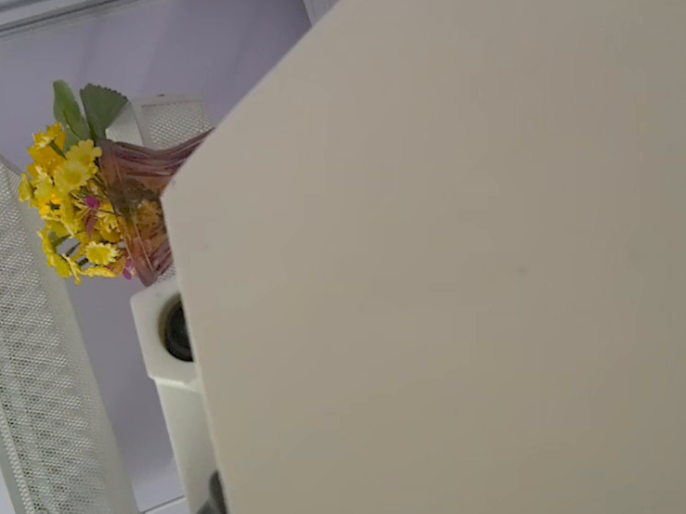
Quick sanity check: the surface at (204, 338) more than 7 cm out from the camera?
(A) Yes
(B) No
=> A
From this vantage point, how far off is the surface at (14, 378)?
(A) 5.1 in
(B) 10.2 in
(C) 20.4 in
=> C
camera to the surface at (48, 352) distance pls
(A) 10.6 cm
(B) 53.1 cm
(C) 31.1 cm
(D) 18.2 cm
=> B
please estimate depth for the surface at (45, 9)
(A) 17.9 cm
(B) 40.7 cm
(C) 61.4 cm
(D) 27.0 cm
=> C
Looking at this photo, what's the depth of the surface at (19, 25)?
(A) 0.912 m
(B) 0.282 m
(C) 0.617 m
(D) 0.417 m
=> C
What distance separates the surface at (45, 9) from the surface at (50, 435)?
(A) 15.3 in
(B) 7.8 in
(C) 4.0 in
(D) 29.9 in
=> A
